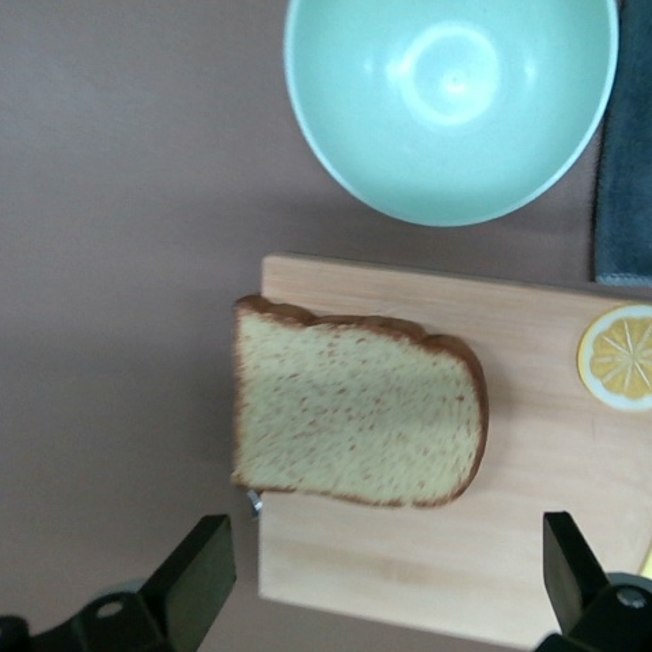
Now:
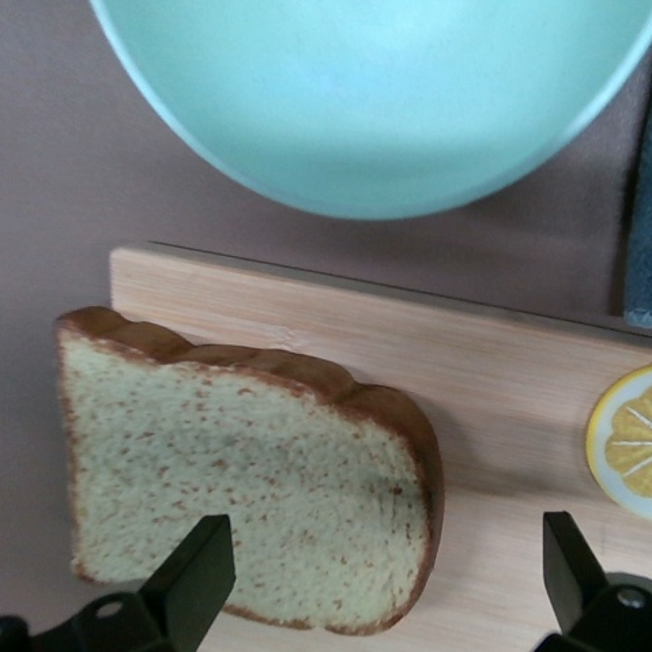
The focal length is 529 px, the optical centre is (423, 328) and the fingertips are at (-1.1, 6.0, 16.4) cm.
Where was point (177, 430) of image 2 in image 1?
[315, 371]
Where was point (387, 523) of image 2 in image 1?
[454, 421]
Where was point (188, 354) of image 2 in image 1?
[321, 320]
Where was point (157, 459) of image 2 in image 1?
[299, 392]
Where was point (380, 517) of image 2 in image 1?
[450, 418]
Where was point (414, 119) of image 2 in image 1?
[462, 166]
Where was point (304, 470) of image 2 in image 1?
[400, 390]
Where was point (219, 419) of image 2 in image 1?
[343, 361]
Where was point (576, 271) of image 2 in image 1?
[564, 254]
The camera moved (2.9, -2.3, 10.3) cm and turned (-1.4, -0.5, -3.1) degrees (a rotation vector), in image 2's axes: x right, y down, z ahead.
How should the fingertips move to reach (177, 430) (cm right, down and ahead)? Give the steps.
In image 1: (315, 371)
Lens distortion: small
Corrected for the turn = (315, 371) rotated by (1.4, 0.5, 3.1) degrees = (318, 352)
Disparity in x = 318 - 177 = 141 px
Pixels from centre = 318 - 423 = -105 px
Depth = (focal length × move right - pixels from centre × move ahead) / disparity = (529 × 2.9 - (-105) × 10.3) / 141 = (1534.1 - (-1081.5)) / 141 = 2615.6 / 141 = 18.6 cm
Right of the camera = (x - centre x) × depth / focal length = (177 - 423) × 18.6 / 529 = -8.6 cm
Down from the camera = (y - centre y) × depth / focal length = (430 - 328) × 18.6 / 529 = 3.6 cm
From the fingertips = (right, down, depth) - fingertips = (-8.6, 3.6, 18.6) - (-1.1, 6.0, 16.4) = (-7.5, -2.4, 2.2) cm
Between the fingers? no
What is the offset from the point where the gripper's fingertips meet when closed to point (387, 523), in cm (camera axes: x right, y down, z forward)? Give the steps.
In image 1: (454, 421)
Lens distortion: small
Corrected for the turn = (454, 421) rotated by (1.4, 0.5, 3.1) degrees = (454, 409)
Disparity in y = 409 - 523 = -114 px
Pixels from centre = 409 - 328 = 81 px
Depth = (focal length × move down - pixels from centre × move ahead) / disparity = (529 × (-2.3) - 81 × 10.3) / (-114) = (-1216.7 - 834.3) / (-114) = -2051 / (-114) = 18.0 cm
Right of the camera = (x - centre x) × depth / focal length = (387 - 423) × 18.0 / 529 = -1.2 cm
Down from the camera = (y - centre y) × depth / focal length = (523 - 328) × 18.0 / 529 = 6.6 cm
From the fingertips = (right, down, depth) - fingertips = (-1.2, 6.6, 18.0) - (-1.1, 6.0, 16.4) = (-0.1, 0.6, 1.6) cm
Between the fingers? no
